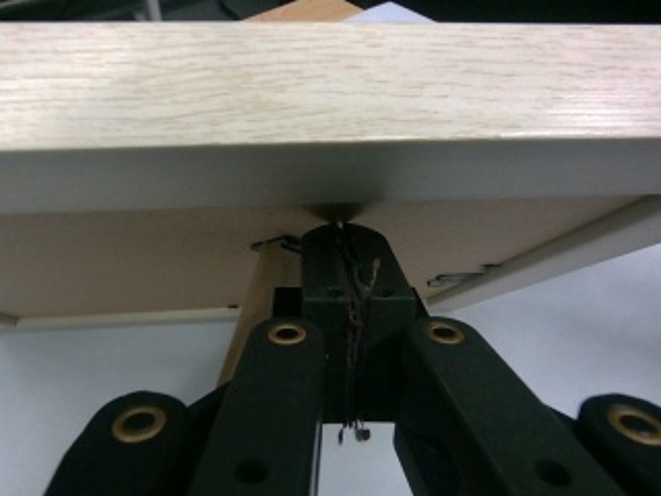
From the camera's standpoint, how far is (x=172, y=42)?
0.067 meters

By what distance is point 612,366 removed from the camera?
0.827 feet

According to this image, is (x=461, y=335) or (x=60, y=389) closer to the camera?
(x=461, y=335)

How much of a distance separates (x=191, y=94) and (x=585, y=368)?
0.848ft

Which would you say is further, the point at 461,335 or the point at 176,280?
the point at 176,280

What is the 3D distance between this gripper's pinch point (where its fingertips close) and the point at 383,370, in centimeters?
3.5

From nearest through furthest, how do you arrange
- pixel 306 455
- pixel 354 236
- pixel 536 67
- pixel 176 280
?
pixel 306 455, pixel 536 67, pixel 354 236, pixel 176 280

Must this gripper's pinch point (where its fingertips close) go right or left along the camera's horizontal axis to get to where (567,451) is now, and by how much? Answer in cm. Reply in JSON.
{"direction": "right", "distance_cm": 2.5}

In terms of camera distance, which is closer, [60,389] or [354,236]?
[354,236]

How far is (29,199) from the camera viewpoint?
6.8 centimetres

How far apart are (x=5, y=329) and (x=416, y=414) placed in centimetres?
23.5

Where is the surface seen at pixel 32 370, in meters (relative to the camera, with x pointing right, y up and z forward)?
(-0.152, -0.062, 0.214)

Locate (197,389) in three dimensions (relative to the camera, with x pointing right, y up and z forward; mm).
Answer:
(-67, -71, 218)

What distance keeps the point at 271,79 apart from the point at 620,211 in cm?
13.0

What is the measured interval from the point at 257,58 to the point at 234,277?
134 mm

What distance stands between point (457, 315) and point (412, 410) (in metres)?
0.195

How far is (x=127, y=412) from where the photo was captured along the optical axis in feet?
0.191

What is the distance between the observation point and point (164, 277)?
184 mm

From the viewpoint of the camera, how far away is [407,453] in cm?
8.0

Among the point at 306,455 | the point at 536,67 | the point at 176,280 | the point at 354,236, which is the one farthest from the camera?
the point at 176,280

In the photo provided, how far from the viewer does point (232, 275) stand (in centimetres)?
18.8

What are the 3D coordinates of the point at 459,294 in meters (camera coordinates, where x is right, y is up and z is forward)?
(0.066, -0.024, 0.236)

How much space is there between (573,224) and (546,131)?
9.5 centimetres

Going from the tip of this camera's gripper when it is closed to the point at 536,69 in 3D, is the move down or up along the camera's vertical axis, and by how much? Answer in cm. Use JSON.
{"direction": "up", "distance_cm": 3.5}

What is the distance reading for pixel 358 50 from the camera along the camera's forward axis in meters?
0.071

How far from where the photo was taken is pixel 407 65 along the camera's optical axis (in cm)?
7.1

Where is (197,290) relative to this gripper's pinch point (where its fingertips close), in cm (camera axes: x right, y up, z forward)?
(-6.4, -1.3, 9.3)
